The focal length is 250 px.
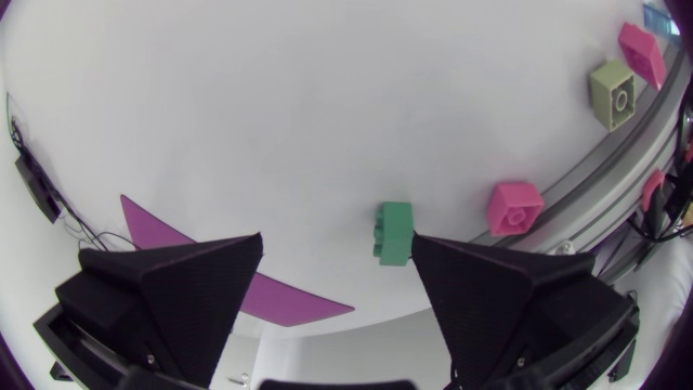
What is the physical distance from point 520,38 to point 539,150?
0.075 metres

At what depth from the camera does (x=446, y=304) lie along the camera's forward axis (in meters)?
0.073

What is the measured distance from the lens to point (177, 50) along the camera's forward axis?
4.05 inches

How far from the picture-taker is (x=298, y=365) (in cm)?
151.9

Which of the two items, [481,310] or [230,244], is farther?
[230,244]

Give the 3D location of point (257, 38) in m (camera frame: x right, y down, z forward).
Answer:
(-0.038, -0.066, 0.099)

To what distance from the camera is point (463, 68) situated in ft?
0.318

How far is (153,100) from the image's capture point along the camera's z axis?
125mm

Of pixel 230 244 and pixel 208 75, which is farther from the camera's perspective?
pixel 208 75

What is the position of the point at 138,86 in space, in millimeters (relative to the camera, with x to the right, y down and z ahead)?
(-135, -62, 118)

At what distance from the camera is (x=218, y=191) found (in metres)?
0.177

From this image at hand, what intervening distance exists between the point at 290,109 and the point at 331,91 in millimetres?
25

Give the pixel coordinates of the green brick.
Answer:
(394, 230)

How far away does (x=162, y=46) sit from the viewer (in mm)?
100

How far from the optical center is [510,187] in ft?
0.435

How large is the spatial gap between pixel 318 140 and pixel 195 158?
95mm

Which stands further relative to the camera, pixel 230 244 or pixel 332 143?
pixel 332 143

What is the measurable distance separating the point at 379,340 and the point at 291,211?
1.656 metres
